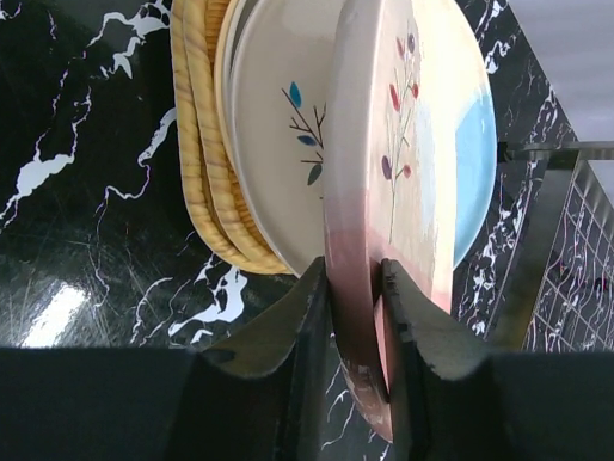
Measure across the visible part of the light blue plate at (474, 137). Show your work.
Actual size: about 9.9 cm
Edges: (474, 239), (477, 98)
Apparent size = sqrt((477 - 474)^2 + (239 - 98)^2) = 141 px
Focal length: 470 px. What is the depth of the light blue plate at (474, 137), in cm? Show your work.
Distance from the camera = focal length * actual size / apparent size = 470 * 9.9 / 141 = 33.0 cm
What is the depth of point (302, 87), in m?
0.223
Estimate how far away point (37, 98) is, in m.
0.220
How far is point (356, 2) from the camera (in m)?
0.126
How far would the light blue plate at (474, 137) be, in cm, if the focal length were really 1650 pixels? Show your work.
Distance from the camera = focal length * actual size / apparent size = 1650 * 9.9 / 141 = 115.9 cm
